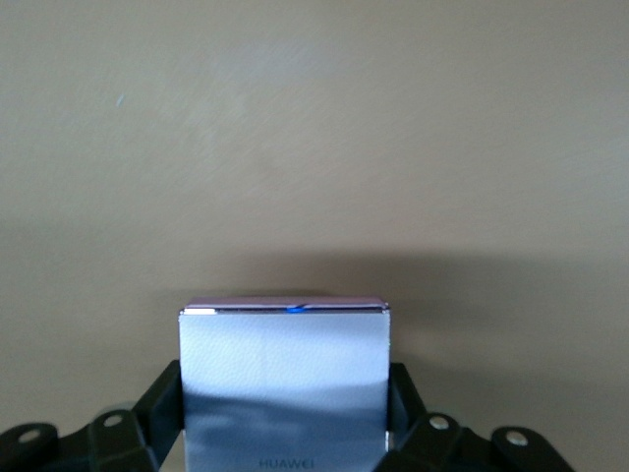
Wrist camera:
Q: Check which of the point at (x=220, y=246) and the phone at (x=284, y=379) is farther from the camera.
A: Probably the point at (x=220, y=246).
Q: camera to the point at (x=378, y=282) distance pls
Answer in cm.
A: It's 16.8 cm away.
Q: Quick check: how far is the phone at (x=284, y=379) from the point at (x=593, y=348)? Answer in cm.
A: Approximately 14.0 cm.
